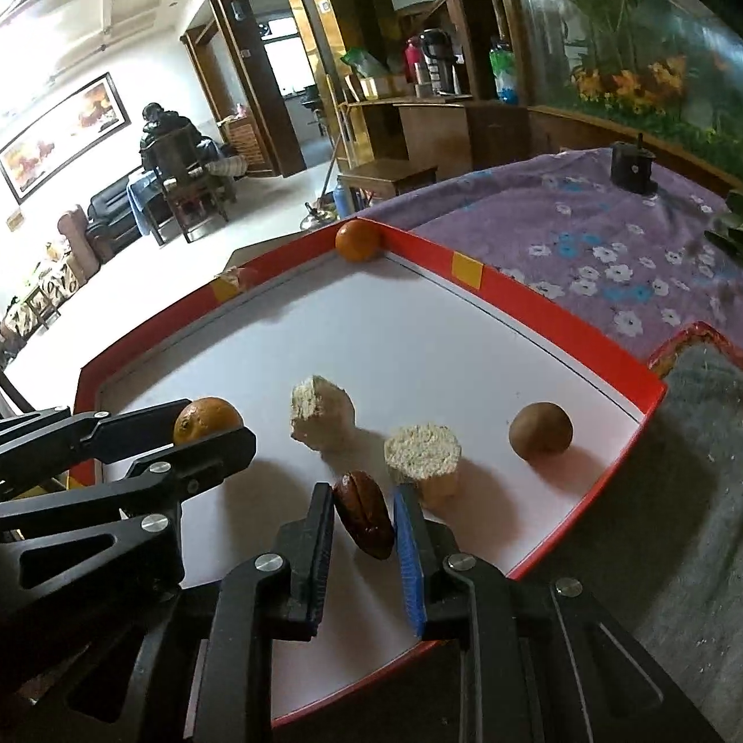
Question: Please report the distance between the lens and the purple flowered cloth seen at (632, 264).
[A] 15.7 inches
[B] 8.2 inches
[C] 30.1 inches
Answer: [B]

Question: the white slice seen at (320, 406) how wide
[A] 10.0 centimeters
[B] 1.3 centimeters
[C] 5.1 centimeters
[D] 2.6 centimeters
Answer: [D]

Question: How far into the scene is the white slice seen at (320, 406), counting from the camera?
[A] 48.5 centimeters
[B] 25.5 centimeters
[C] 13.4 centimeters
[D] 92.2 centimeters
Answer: [C]

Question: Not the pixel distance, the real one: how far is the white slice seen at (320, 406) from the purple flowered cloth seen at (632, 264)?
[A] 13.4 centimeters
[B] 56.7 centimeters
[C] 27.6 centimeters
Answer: [C]

